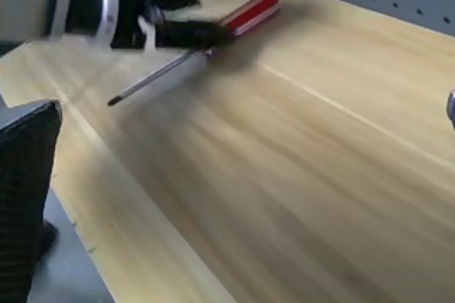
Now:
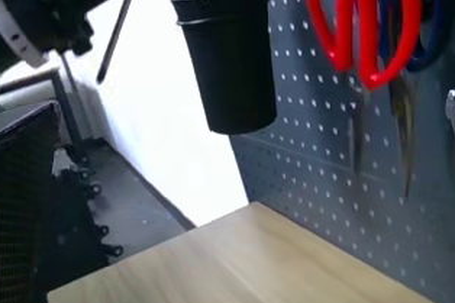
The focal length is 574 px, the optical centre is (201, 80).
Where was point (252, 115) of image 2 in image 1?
out of view
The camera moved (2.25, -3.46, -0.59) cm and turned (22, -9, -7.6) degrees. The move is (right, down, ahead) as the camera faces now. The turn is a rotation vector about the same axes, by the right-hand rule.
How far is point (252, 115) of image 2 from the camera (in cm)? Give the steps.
Match in image 1: out of view, so can't triangulate
Depth ≈ 48.4 cm
